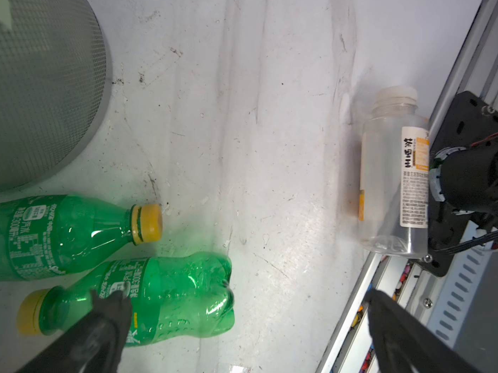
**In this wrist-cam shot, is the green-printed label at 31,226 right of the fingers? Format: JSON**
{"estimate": false}

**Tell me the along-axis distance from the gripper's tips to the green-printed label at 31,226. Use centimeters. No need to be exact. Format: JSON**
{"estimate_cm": 7}

